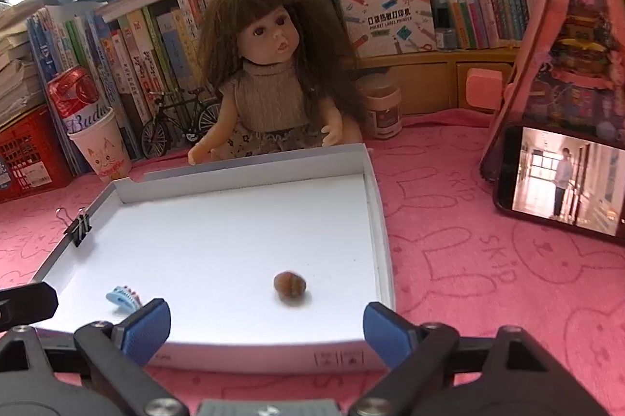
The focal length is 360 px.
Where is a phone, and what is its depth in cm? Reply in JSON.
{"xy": [558, 179], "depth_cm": 22.7}
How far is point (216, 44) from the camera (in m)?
0.349
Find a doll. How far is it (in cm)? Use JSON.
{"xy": [275, 51], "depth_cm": 35.3}
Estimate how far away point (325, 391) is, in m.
0.188
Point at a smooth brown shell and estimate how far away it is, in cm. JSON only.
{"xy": [289, 284], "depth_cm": 24.4}
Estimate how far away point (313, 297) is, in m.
0.247
